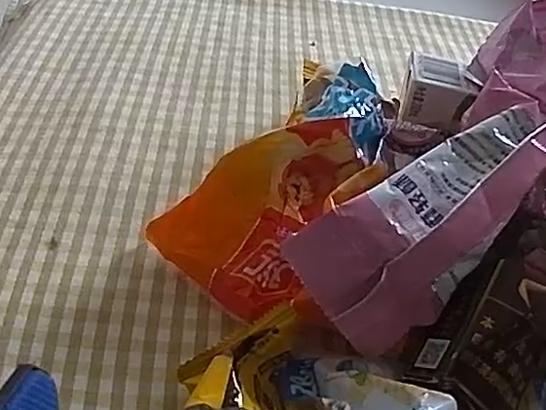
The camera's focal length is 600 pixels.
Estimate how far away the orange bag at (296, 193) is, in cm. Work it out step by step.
Real size ≈ 9.0 cm
Endpoints: (194, 285), (352, 143)
Apparent size = sqrt((352 - 194)^2 + (285 - 143)^2) = 212 px
Distance = focal length * real size / apparent size = 600 * 9.0 / 212 = 25.5 cm
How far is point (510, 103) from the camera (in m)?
0.242
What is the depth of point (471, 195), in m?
0.210
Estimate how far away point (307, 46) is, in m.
0.414
